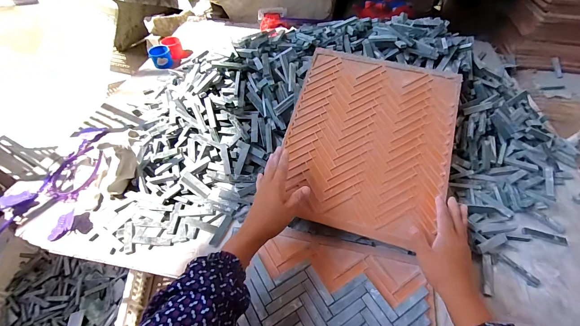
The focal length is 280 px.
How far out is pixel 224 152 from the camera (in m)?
0.566

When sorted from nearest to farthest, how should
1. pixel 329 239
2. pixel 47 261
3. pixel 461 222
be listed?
pixel 461 222
pixel 329 239
pixel 47 261

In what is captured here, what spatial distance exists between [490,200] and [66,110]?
2207 mm

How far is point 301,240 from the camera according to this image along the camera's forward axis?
49.4 centimetres

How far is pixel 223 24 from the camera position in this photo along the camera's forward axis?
1.049m

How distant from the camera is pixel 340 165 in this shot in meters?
0.511

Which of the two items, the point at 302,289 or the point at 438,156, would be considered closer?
the point at 302,289

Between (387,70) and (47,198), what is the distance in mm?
719

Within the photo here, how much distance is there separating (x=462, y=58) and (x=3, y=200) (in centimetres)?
93.7

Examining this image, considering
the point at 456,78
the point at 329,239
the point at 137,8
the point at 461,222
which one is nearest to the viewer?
the point at 461,222

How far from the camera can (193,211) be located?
1.750 ft

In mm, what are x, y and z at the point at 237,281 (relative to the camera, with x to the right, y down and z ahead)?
(-64, 143, 332)

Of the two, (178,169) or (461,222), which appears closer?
(461,222)

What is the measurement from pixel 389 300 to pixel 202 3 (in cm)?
126.8

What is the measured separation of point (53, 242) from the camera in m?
0.485

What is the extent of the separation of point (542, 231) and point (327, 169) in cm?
38.7

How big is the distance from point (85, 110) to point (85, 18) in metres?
0.572

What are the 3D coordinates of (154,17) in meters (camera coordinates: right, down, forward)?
(-0.571, -0.612, 1.159)

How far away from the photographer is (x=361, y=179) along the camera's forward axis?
0.497 metres

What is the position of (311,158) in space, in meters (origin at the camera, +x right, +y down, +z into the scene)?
(0.041, -0.008, 0.520)

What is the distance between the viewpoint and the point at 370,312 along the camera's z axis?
1.348ft

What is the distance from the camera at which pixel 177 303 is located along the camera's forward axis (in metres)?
0.300
